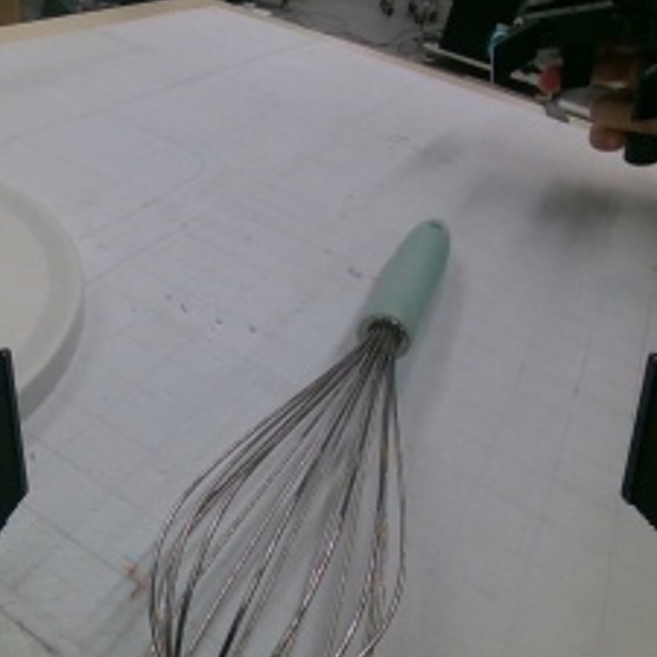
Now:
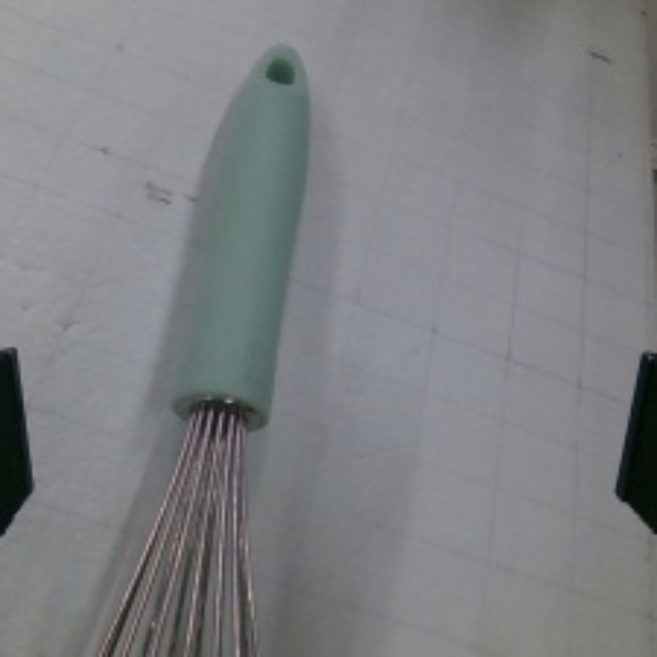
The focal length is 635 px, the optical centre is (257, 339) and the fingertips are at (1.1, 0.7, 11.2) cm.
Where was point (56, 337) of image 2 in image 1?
[291, 314]
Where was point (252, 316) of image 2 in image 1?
[409, 298]
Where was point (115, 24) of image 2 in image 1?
[340, 205]
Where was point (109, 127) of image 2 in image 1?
[330, 243]
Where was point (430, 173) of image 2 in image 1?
[527, 298]
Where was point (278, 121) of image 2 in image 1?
[430, 238]
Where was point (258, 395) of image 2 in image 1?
[410, 328]
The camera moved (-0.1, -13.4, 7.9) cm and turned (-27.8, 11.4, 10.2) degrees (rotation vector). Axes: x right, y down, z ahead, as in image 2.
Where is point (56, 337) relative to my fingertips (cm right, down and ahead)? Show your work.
Match in image 1: (291, 314)
Lens distortion: small
With the camera's turn undone = (291, 314) rotated by (27.8, -11.4, -10.2) degrees = (120, -24)
Disparity in y = -24 - 337 = -361 px
Pixels from centre = -24 - 339 = -363 px
Depth = (focal length · move down - pixels from centre · move ahead) / disparity = (635 · (-13.4) - (-363) · 7.9) / (-361) = (-8509 - (-2867.7)) / (-361) = -5641.3 / (-361) = 15.6 cm
Right of the camera = (x - centre x) · depth / focal length = (56 - 257) · 15.6 / 635 = -4.9 cm
Down from the camera = (y - centre y) · depth / focal length = (337 - 339) · 15.6 / 635 = 0.0 cm
Offset = (right, down, depth) - fingertips = (-4.9, 0.0, 15.6) - (1.1, 0.7, 11.2) = (-6.0, -0.7, 4.4) cm
Between the fingers? no
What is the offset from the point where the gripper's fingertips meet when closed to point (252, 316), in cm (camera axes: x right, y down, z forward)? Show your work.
Match in image 1: (409, 298)
Lens distortion: small
With the camera's turn undone = (409, 298) rotated by (27.8, -11.4, -10.2) degrees = (251, -63)
Disparity in y = -63 - 316 = -379 px
Pixels from centre = -63 - 339 = -402 px
Depth = (focal length · move down - pixels from centre · move ahead) / disparity = (635 · (-13.4) - (-402) · 7.9) / (-379) = (-8509 - (-3175.8)) / (-379) = -5333.2 / (-379) = 14.1 cm
Right of the camera = (x - centre x) · depth / focal length = (252 - 257) · 14.1 / 635 = -0.1 cm
Down from the camera = (y - centre y) · depth / focal length = (316 - 339) · 14.1 / 635 = -0.5 cm
Offset = (right, down, depth) - fingertips = (-0.1, -0.5, 14.1) - (1.1, 0.7, 11.2) = (-1.2, -1.2, 2.9) cm
Between the fingers? no
